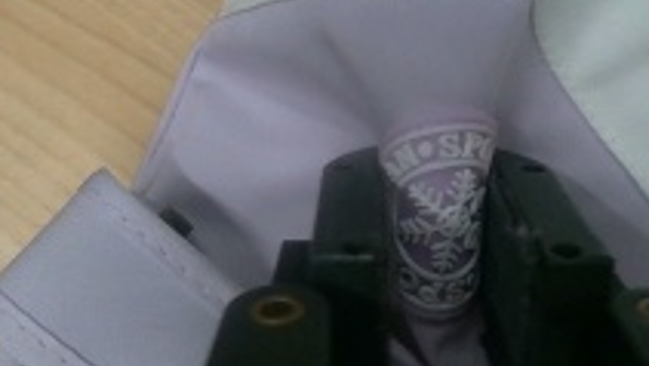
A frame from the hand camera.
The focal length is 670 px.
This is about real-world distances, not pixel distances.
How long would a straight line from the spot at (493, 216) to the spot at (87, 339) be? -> A straight line from the spot at (493, 216) to the spot at (87, 339) would be 5.2 cm long.
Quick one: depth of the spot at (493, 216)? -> Relative to the camera, the spot at (493, 216) sits at a depth of 8.9 cm.
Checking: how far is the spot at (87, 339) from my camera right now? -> The depth of the spot at (87, 339) is 7.7 cm.
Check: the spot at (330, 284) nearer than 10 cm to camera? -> Yes.
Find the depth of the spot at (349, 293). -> The camera sees the spot at (349, 293) at a depth of 7.4 cm.
